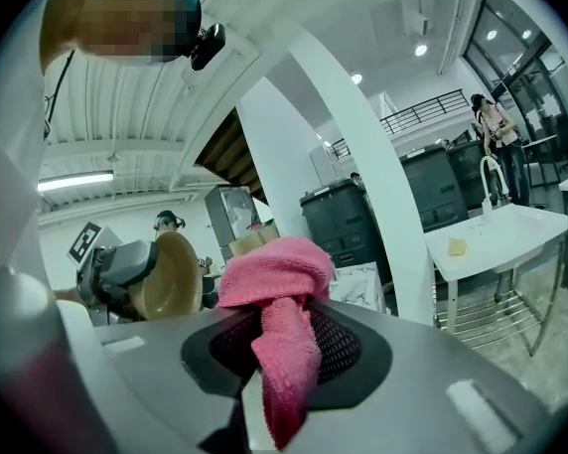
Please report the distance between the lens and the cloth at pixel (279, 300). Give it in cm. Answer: Roughly 8.6 centimetres.
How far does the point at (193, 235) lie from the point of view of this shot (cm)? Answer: Roughly 324.7 centimetres.
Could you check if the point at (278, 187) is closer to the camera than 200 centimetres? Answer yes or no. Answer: Yes.
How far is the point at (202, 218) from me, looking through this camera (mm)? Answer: Roughly 3528 millimetres.
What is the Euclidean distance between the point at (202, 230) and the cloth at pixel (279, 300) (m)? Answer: Roughly 3.909 metres.
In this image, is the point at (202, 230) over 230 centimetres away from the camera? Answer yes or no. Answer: Yes.
